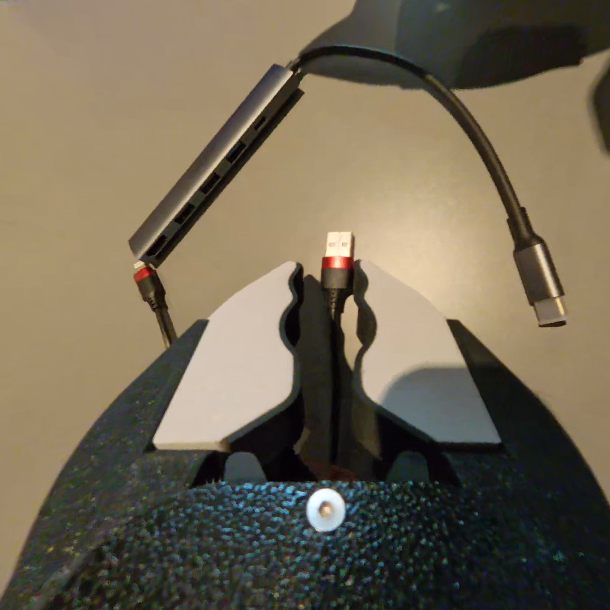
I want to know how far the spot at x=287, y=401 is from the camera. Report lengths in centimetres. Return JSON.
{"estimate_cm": 7.2}
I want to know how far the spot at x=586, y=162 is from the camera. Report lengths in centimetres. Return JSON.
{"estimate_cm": 11.6}
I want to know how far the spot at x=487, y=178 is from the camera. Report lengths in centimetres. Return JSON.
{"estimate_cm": 12.9}
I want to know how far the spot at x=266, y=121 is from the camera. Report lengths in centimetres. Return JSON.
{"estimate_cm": 16.5}
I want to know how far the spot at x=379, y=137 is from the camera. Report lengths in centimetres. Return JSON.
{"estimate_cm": 14.9}
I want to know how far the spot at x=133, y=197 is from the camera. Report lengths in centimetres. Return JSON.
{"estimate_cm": 20.3}
